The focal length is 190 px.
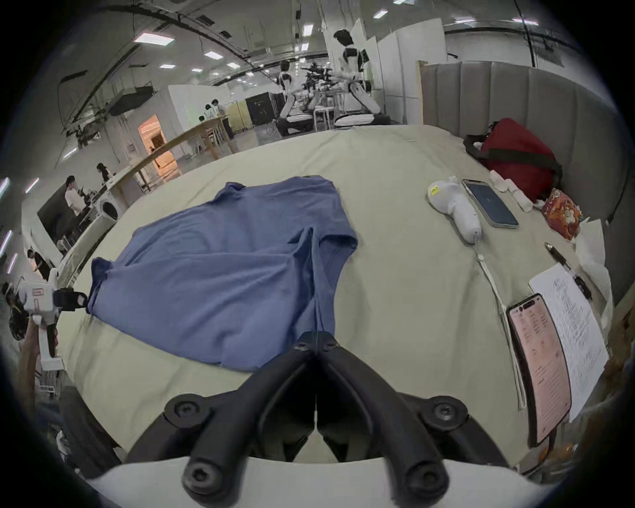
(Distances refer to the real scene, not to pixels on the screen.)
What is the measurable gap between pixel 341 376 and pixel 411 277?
0.14 m

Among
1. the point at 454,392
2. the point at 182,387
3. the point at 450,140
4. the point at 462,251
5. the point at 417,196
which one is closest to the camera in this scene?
the point at 454,392

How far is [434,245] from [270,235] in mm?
216

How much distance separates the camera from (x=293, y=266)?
0.20 m

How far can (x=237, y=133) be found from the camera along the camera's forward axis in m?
5.73

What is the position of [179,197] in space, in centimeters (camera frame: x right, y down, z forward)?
(-50.4, -20.6, 54.6)

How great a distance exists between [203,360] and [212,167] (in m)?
0.89

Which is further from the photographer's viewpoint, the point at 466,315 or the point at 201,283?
the point at 201,283

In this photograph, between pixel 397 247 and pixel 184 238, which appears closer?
pixel 397 247

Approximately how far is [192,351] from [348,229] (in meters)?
0.23

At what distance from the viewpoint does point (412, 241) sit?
213mm

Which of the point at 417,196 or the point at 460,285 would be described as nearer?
the point at 460,285

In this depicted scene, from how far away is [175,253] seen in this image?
0.927 ft

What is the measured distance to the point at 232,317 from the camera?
169mm

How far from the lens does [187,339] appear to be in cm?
15.8

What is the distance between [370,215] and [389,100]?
374.2 cm

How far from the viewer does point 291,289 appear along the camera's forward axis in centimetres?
17.8

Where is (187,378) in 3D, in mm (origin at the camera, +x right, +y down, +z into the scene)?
(-134, 128, 134)

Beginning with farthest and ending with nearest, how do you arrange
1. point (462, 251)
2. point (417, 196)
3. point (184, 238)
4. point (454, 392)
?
point (184, 238), point (417, 196), point (462, 251), point (454, 392)

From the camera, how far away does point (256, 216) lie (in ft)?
0.97

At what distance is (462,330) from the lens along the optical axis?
12.8 centimetres

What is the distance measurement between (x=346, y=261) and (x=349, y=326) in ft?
0.25

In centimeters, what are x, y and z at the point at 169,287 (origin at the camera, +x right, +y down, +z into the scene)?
(-20.8, 4.7, 20.8)
